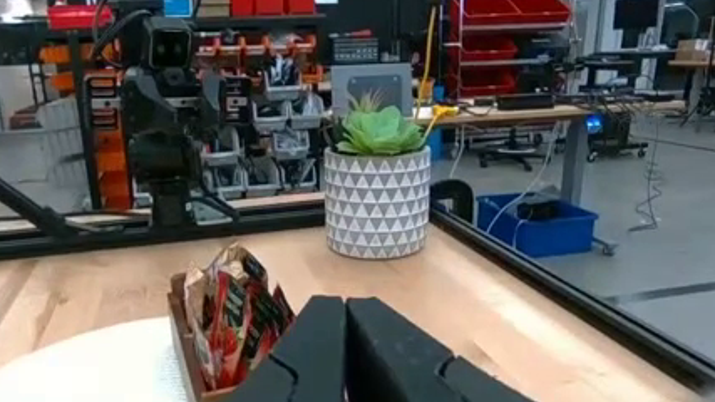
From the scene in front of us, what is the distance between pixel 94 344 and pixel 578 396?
399 millimetres

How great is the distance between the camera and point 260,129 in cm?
223.5

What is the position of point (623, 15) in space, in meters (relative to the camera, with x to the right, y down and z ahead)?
(2.242, -1.575, 4.929)

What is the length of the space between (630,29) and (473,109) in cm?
306.7

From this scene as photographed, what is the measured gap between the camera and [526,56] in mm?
4093

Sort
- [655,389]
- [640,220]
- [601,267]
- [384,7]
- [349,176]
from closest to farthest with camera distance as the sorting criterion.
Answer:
[655,389], [349,176], [601,267], [640,220], [384,7]

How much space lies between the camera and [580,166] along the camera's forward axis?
3097 millimetres

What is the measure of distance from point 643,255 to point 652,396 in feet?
9.00

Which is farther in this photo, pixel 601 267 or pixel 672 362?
pixel 601 267

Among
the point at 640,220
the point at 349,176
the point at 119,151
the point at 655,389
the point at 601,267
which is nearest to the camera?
the point at 655,389

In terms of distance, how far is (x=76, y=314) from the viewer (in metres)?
0.51

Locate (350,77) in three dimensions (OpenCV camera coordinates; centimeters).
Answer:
(-3.9, -53.6, 238.5)

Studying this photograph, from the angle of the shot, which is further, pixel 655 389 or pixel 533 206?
pixel 533 206

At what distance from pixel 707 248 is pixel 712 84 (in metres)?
2.94

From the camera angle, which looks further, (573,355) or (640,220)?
(640,220)

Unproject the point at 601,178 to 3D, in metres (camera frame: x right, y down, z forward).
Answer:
(1.817, -0.166, 4.313)

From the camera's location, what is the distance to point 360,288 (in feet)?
1.91

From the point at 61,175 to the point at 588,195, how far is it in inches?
131.36

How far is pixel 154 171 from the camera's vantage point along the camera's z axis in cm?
68.3

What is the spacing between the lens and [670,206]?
364.7cm

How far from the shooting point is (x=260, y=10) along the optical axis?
216.4 centimetres

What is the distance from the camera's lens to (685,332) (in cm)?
215.4

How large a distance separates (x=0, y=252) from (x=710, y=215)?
3801 millimetres
